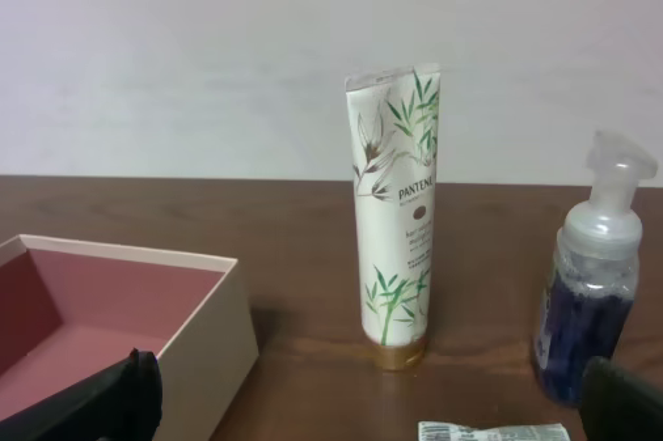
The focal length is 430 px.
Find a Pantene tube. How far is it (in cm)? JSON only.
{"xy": [395, 223], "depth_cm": 25.5}
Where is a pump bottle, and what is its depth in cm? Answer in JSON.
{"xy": [591, 295], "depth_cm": 24.2}
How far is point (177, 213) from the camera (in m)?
0.551
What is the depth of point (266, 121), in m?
0.594
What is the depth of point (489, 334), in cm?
34.5
